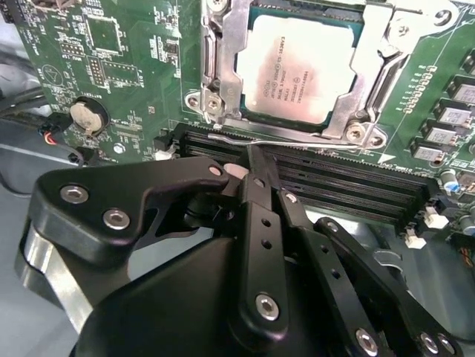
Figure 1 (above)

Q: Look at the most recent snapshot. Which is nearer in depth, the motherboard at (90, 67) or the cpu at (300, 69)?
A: the cpu
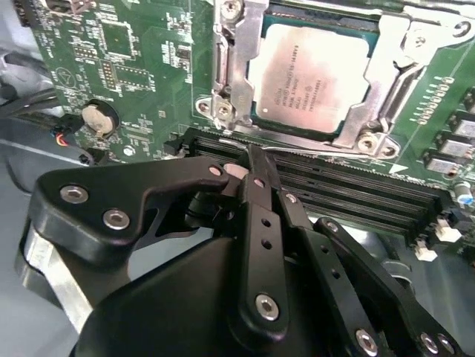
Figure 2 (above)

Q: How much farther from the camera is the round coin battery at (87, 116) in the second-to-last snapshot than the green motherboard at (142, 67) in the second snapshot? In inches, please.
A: 0.9 inches
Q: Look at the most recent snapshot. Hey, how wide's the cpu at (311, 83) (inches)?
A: about 1.7 inches
